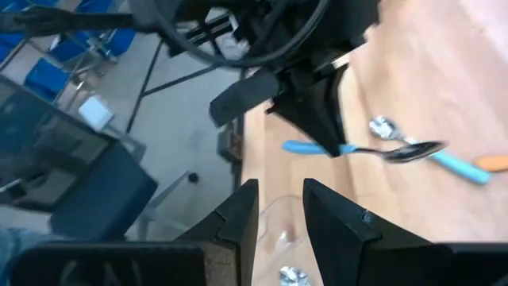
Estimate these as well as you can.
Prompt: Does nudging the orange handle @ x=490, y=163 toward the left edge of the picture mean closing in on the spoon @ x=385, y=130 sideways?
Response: Yes.

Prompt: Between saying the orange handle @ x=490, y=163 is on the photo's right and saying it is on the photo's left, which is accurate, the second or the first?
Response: The first.

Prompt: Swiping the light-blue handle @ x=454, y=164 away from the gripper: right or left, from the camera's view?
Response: Right.

